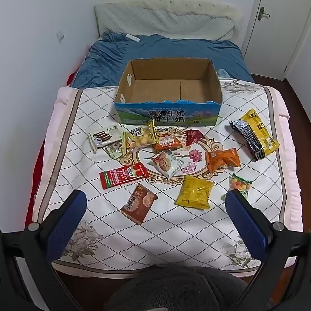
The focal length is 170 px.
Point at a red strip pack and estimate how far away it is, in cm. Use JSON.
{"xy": [123, 175], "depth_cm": 44.4}
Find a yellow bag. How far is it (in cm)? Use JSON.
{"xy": [195, 192], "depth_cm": 40.8}
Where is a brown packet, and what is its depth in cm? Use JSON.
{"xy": [139, 202], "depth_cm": 40.2}
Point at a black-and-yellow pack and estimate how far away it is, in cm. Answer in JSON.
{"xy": [254, 137], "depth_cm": 49.1}
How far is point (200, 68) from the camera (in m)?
0.589
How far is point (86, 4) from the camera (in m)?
1.115
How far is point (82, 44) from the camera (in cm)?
124.9
